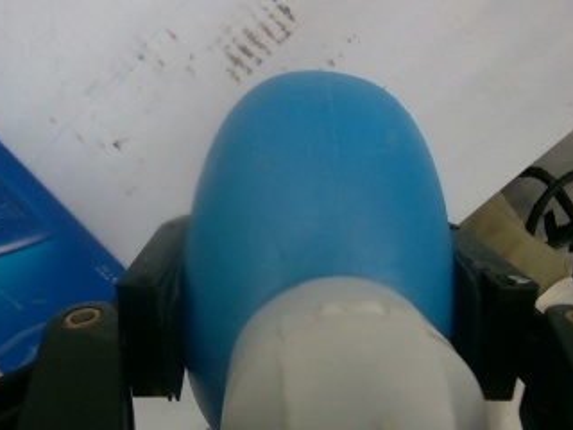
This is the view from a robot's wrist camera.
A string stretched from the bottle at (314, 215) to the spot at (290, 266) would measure 1.1 centimetres.
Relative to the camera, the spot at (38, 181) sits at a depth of 33.0 centimetres.
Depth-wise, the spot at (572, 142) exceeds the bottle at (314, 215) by 93.1 centimetres.
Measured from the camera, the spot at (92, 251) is 32.8 centimetres away.
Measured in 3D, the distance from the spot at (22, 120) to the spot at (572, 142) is 117.5 centimetres.
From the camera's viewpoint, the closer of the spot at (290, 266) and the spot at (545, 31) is the spot at (290, 266).
